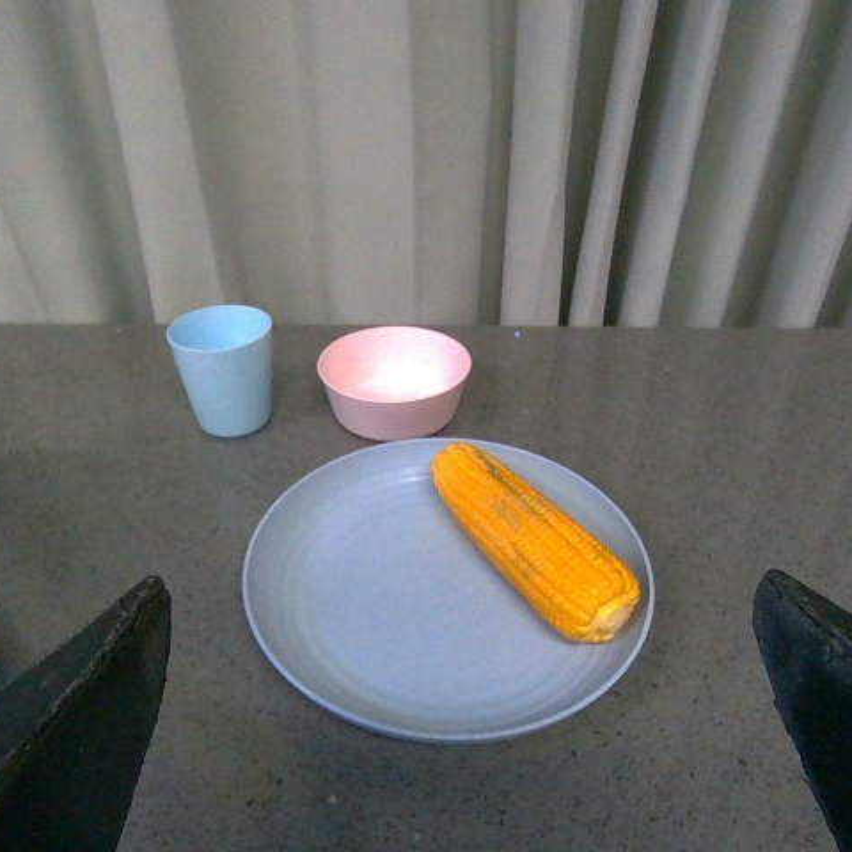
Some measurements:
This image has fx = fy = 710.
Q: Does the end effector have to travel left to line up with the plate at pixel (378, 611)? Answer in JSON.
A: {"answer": true}
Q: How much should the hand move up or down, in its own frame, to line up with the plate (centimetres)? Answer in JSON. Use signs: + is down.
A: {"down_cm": 21.4}
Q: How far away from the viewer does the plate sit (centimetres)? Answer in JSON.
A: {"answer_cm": 39.5}
